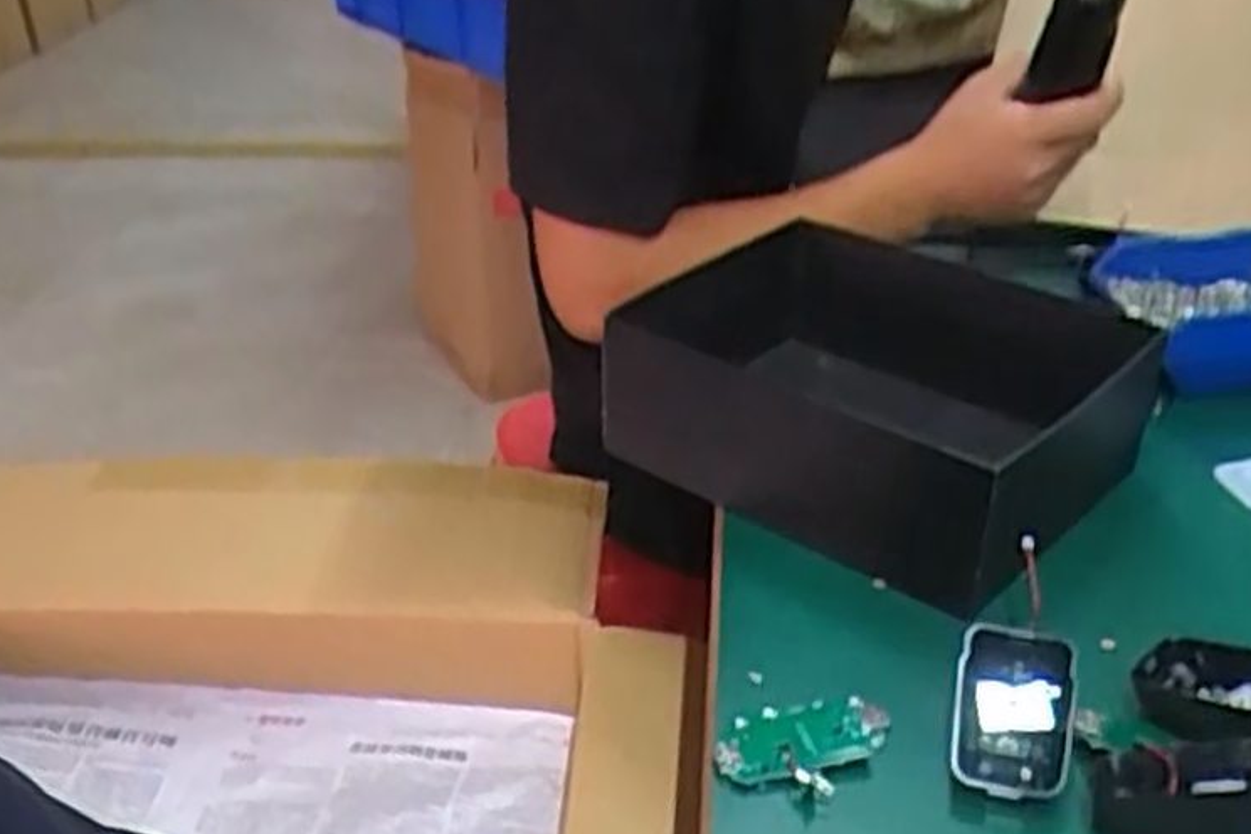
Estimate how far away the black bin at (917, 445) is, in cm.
70.5
